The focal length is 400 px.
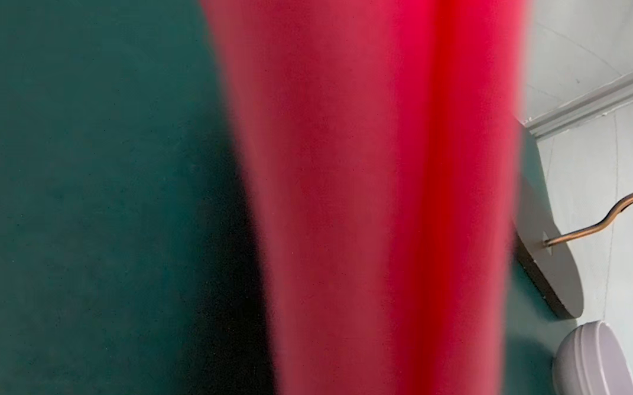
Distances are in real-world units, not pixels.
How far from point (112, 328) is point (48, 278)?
3.1 centimetres

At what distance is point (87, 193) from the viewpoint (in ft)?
0.657

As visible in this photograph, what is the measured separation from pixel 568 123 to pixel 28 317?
2.591 ft

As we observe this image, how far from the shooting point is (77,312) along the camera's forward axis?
18.3cm

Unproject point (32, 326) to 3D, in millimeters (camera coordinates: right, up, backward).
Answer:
(-107, -46, -172)

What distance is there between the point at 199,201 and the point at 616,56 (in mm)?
686

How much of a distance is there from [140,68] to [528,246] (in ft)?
1.480

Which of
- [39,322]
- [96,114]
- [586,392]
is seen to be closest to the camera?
[39,322]

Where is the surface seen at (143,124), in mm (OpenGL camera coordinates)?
(-91, 37, -229)

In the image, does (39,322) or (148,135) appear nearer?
(39,322)

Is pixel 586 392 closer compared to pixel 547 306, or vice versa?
pixel 586 392

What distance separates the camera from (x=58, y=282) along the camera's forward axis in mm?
182

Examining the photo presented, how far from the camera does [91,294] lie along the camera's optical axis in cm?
18.8

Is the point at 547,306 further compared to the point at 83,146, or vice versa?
the point at 547,306

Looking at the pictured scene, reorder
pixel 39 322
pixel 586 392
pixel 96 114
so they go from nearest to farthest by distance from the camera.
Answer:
pixel 39 322
pixel 96 114
pixel 586 392

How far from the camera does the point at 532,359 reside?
42.2 centimetres

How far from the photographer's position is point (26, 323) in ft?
0.561

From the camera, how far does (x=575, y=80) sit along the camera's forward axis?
0.623 m

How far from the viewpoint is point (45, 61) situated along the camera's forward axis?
206 mm

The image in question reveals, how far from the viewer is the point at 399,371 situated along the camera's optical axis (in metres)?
0.117

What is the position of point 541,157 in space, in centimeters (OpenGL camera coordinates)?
(44.1, 7.3, -71.8)

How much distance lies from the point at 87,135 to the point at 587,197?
28.11 inches

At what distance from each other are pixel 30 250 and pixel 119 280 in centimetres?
3.5
